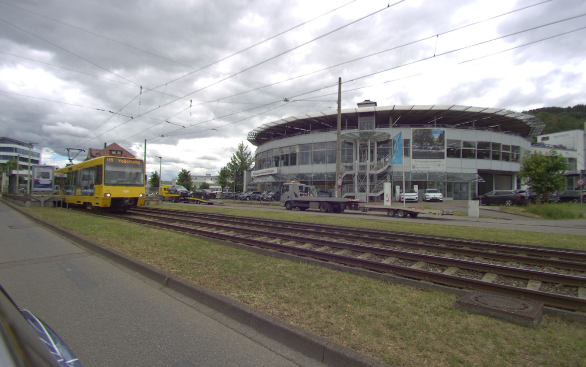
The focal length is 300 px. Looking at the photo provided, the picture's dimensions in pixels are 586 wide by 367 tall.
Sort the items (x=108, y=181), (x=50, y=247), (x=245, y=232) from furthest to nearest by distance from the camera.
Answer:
1. (x=108, y=181)
2. (x=245, y=232)
3. (x=50, y=247)

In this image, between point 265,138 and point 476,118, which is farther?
point 265,138

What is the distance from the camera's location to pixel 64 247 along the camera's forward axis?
8356 millimetres

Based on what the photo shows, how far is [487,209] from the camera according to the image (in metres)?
26.9

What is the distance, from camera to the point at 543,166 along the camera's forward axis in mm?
24642

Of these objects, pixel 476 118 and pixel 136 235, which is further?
pixel 476 118

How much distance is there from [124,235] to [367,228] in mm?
8984

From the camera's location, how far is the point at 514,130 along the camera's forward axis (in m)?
51.1

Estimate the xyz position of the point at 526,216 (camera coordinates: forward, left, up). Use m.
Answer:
(24.01, -18.76, -2.58)

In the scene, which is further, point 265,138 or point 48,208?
point 265,138

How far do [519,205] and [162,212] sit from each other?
30.5 metres

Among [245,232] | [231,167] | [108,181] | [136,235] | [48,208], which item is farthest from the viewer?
[231,167]

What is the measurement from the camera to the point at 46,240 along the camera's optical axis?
31.2 ft

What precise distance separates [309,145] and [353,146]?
7830mm

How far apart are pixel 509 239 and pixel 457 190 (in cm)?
4165

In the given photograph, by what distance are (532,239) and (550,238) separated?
631 mm

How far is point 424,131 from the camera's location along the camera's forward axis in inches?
1601

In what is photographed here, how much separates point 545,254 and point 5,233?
57.8 ft

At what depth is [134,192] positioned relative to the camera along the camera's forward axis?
1965 cm

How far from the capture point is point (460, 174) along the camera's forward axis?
4053 cm

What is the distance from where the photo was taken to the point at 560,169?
2460 centimetres

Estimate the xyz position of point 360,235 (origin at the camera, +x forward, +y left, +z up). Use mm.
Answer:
(11388, -2682, -1939)

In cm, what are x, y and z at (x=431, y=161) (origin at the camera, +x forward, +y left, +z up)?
(4043, -1892, 272)
